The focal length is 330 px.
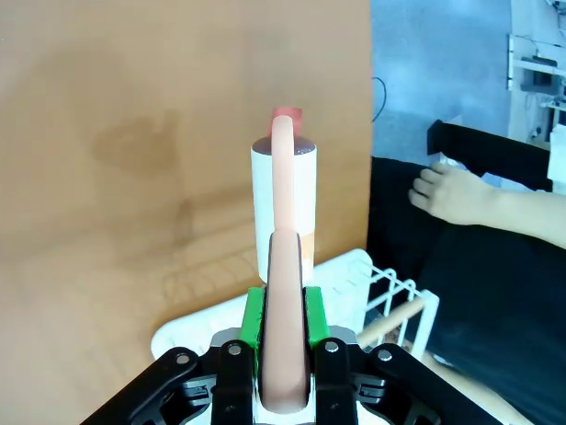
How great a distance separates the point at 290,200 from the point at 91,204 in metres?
0.18

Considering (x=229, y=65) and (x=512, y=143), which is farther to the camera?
(x=512, y=143)

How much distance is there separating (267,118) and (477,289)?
0.42 m

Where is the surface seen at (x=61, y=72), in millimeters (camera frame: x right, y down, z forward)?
(-169, -108, 199)

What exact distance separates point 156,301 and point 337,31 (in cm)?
33.9

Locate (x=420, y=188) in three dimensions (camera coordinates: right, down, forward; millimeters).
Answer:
(230, -41, 526)

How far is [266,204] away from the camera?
192mm

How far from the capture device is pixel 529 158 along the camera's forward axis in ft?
4.00

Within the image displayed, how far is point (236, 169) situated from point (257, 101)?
68mm

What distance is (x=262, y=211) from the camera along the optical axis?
0.644 feet

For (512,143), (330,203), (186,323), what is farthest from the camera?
(512,143)

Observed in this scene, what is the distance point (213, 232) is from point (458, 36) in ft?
6.61

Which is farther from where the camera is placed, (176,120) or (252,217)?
(252,217)

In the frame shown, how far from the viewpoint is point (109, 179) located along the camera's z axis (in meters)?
0.25

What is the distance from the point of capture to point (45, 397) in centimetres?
26.8

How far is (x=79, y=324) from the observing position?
272 mm

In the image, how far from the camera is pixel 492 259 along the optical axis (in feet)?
1.50

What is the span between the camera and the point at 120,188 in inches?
10.18

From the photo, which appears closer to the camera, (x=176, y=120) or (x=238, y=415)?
(x=238, y=415)

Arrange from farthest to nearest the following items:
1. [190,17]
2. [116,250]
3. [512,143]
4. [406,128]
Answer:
[406,128] > [512,143] > [116,250] > [190,17]

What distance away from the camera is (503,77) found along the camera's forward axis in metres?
2.03

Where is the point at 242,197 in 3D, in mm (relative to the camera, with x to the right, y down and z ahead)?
(-40, -15, 328)

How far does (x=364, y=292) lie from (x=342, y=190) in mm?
169
